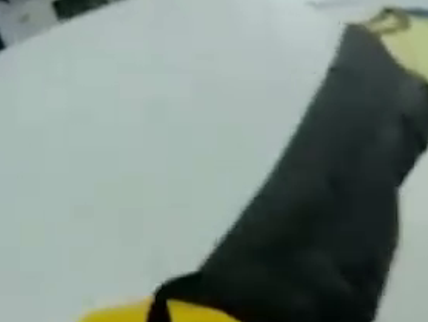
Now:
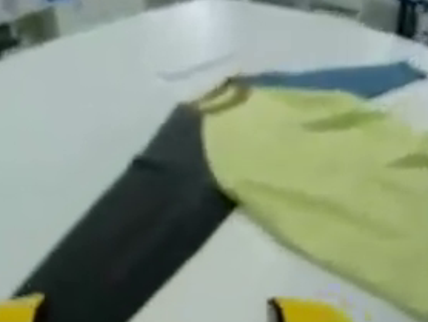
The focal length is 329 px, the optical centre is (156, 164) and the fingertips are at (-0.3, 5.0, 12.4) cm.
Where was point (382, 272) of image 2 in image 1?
out of view
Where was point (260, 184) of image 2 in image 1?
out of view
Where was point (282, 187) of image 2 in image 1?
out of view
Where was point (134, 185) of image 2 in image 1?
[344, 89]
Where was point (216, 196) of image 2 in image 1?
out of view
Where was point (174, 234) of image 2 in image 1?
[405, 135]
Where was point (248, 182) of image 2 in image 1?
out of view
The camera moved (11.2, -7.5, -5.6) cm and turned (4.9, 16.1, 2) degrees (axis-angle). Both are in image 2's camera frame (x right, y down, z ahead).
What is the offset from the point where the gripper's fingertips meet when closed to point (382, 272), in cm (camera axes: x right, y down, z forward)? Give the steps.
In image 1: out of view, so can't triangulate
Depth: about 22.6 cm
Right of the camera: about 19.8 cm
Down from the camera: about 9.5 cm
From the fingertips = (right, down, depth) - fingertips = (19.8, 9.5, 22.6) - (-0.3, 5.0, 12.4) = (20.1, 4.5, 10.2) cm
Between the fingers? no
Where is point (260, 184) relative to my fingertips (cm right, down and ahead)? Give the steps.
In image 1: out of view, so can't triangulate
Depth: about 33.2 cm
Right of the camera: about 11.0 cm
Down from the camera: about 2.1 cm
From the fingertips = (right, down, depth) - fingertips = (11.0, 2.1, 33.2) - (-0.3, 5.0, 12.4) = (11.3, -2.9, 20.8) cm
Between the fingers? no
